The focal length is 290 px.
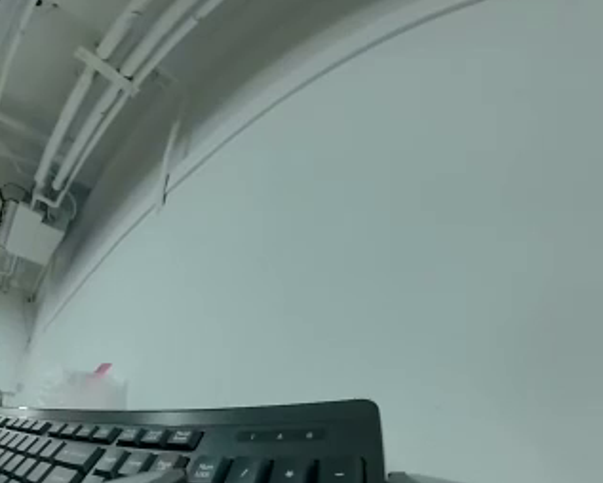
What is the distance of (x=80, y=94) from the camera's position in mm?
1398

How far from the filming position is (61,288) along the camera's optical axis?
2.306 meters

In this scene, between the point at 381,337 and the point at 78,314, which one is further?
the point at 78,314

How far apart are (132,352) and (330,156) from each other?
0.932 metres

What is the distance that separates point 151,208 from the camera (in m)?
1.376

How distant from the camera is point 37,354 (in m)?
2.364

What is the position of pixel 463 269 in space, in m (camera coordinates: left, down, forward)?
(-0.253, 0.032, 0.425)

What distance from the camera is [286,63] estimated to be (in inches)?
51.56

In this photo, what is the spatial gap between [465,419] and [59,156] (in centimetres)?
282.5

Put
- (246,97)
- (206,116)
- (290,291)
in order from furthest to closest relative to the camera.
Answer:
(206,116)
(246,97)
(290,291)

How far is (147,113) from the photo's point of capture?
7.547 ft

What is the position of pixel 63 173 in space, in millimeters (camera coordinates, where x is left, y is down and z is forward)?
(1682, -596, 1779)

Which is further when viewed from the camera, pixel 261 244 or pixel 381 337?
pixel 261 244

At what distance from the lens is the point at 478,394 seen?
1.051 ft

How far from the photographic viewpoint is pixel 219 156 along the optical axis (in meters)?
1.126

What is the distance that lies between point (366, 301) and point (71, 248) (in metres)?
3.381

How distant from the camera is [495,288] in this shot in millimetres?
384

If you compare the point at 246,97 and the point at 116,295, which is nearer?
the point at 116,295

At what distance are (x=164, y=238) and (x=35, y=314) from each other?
166.89 inches

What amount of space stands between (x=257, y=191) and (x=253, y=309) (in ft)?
1.208

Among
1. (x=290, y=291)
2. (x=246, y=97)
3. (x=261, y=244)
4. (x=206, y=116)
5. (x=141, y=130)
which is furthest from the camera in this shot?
(x=141, y=130)

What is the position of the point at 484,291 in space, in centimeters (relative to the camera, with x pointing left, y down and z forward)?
(-27.2, 6.1, 39.0)

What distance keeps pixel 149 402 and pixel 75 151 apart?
1808mm
